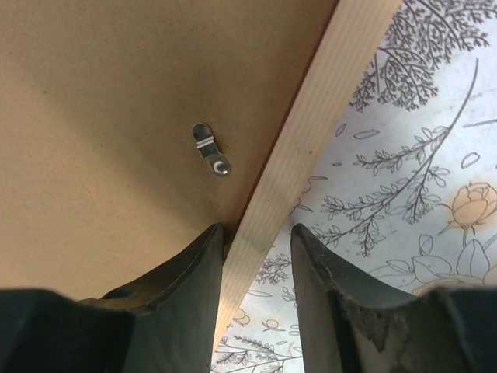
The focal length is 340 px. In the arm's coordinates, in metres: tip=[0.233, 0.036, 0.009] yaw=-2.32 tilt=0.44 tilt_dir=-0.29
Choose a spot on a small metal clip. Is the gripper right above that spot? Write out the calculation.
Small metal clip: pixel (213, 155)
Spot straight below the gripper: (256, 231)
Gap right in the picture ≈ -0.017 m
Gap up in the picture ≈ 0.035 m
Picture right, in the arm's axes = (cos(yaw), sin(yaw)) = (cos(-2.32), sin(-2.32)) = (-0.681, -0.732)
Picture up, in the arm's axes = (-sin(yaw), cos(yaw)) = (0.732, -0.681)
Move = gap right × picture right + gap up × picture up = -0.017 × (-0.681, -0.732) + 0.035 × (0.732, -0.681) = (0.037, -0.011) m
Target = tip + move = (0.233, 0.036) + (0.037, -0.011) = (0.270, 0.025) m
Distance to move = √(0.037² + (-0.011)²) = 0.039 m
Lined up (within 0.02 m)? 0.039 ≥ 0.02, so no
